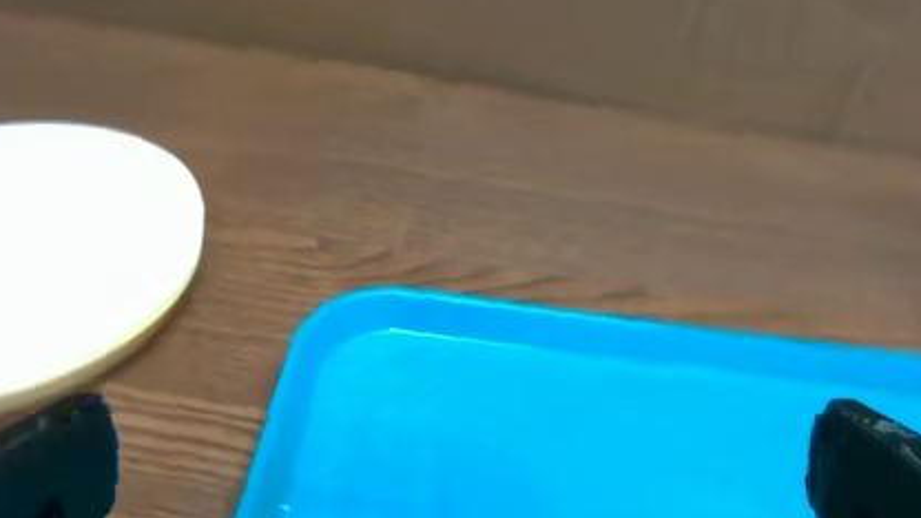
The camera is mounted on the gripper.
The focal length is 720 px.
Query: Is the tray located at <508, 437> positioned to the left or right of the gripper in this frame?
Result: right
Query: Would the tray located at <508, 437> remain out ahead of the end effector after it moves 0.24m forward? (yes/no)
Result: no
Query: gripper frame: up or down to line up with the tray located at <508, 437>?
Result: down
